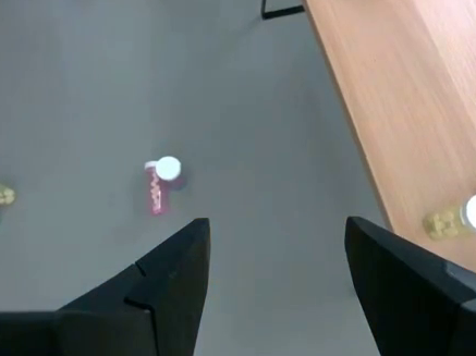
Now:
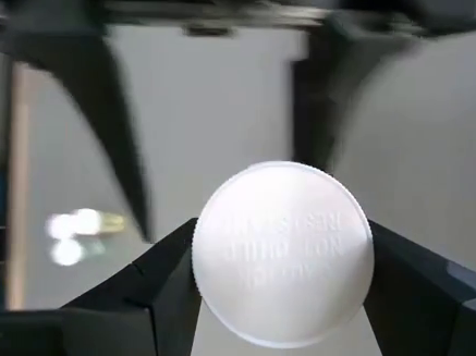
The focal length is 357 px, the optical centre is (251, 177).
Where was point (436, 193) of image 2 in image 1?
[287, 130]
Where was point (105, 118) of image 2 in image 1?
moved
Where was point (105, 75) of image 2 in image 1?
moved
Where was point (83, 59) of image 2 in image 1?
moved
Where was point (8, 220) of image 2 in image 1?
out of view
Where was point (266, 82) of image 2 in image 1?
[141, 61]
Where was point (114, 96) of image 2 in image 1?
moved
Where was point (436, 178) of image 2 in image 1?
[285, 119]
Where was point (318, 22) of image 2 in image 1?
out of view
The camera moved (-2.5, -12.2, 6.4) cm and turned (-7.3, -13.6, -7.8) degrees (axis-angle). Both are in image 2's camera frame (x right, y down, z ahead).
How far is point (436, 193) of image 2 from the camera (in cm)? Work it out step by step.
Same point in image 1: (287, 130)
Lens distortion: small
Without the rotation = (287, 130) rotated by (7.3, 13.6, 7.8) degrees = (388, 90)
Disparity in y = 90 - 193 = -103 px
Pixels from centre = 90 - 177 = -87 px
Depth = (focal length * move down - pixels from centre * move ahead) / disparity = (357 * (-12.2) - (-87) * 6.4) / (-103) = (-4355.4 - (-556.8)) / (-103) = -3798.6 / (-103) = 36.9 cm
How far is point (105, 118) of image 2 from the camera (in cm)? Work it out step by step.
Same point in image 1: it moved, so can't triangulate
Depth by eye ≈ 11.3 cm
